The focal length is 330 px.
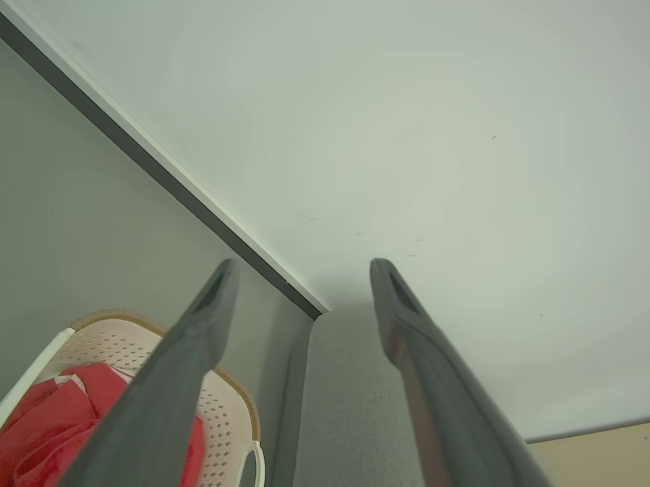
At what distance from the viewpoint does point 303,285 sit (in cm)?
84.2

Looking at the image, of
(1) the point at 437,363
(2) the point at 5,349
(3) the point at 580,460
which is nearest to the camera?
(1) the point at 437,363

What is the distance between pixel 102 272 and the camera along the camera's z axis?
19.92 inches

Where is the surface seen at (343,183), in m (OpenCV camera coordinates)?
(0.038, -0.119, 0.661)

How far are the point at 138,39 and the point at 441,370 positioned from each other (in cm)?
64.3

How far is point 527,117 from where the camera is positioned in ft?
1.891

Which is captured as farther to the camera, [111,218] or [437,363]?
[111,218]

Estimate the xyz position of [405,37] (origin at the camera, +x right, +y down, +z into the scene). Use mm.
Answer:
(122, -311, 506)

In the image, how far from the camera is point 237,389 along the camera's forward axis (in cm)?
46.0

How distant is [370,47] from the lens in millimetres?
513

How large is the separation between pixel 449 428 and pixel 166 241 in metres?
0.676

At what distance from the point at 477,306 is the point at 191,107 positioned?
2.676ft

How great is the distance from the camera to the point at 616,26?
0.487m

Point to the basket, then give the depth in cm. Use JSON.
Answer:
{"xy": [237, 400], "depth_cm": 46.5}

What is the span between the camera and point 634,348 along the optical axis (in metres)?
0.982

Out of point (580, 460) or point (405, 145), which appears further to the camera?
point (580, 460)

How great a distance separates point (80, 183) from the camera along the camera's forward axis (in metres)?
0.534

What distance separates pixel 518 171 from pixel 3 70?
0.916 metres
